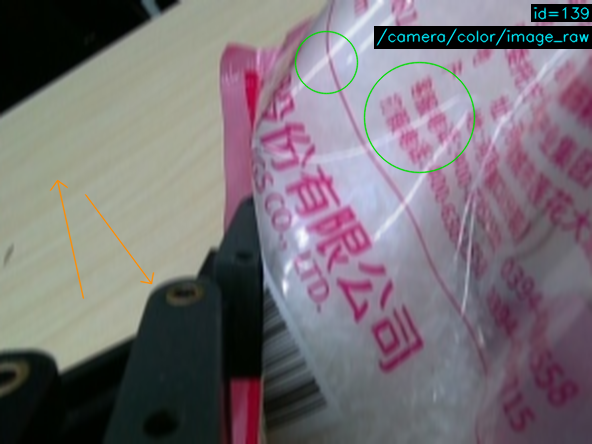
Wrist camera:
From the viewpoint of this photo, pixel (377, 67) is 8.9 centimetres away.
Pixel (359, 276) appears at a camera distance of 8.1 centimetres.
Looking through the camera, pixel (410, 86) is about 8.8 centimetres away.
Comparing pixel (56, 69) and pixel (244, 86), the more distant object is pixel (56, 69).
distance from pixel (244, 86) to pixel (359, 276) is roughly 8.2 centimetres
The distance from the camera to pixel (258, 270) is 8.1 centimetres.
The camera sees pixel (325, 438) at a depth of 7.5 centimetres.
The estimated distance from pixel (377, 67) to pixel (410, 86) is 0.8 centimetres.
